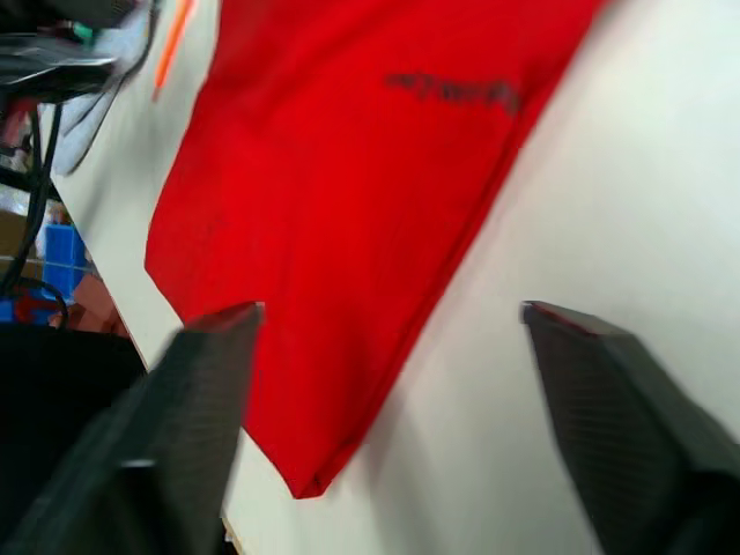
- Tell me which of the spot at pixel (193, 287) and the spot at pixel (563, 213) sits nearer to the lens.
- the spot at pixel (563, 213)
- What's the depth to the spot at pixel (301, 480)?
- approx. 143 millimeters
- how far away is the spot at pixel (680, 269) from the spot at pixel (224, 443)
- approx. 99 millimeters
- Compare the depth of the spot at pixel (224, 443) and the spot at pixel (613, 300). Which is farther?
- the spot at pixel (613, 300)
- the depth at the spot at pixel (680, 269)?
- approx. 97 millimeters
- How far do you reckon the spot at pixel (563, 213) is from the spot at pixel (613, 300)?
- approx. 25 millimeters
